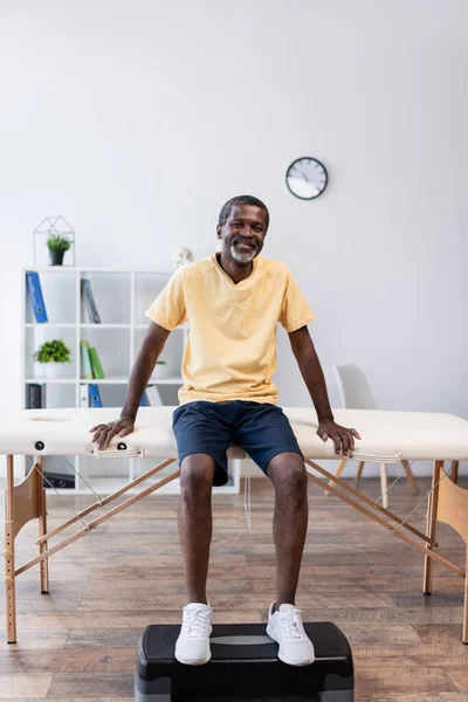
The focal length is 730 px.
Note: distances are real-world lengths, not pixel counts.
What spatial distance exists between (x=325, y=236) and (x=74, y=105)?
1.45 metres

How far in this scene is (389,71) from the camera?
3.77m

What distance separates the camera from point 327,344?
3.83 m

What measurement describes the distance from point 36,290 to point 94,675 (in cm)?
214

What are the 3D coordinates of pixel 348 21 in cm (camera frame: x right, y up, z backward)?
(59, 169, -373)

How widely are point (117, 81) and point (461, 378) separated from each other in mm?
2381

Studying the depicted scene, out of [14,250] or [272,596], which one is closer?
[272,596]

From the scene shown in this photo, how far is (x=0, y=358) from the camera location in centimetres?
375

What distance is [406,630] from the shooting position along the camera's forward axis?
201cm

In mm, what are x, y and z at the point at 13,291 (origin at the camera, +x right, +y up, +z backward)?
(-1136, 304, -3738)

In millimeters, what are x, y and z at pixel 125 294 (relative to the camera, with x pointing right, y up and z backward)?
(-560, 294, -3754)

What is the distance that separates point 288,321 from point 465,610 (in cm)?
93

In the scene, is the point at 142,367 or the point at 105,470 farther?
the point at 105,470

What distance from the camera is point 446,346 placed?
12.8ft

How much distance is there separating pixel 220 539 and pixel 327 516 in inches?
22.1

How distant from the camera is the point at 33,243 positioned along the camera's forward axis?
3709 mm

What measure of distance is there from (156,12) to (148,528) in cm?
253

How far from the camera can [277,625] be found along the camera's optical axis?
1638 mm

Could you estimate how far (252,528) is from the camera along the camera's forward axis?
9.68 ft

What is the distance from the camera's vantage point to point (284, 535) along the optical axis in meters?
1.70

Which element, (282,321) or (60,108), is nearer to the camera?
(282,321)
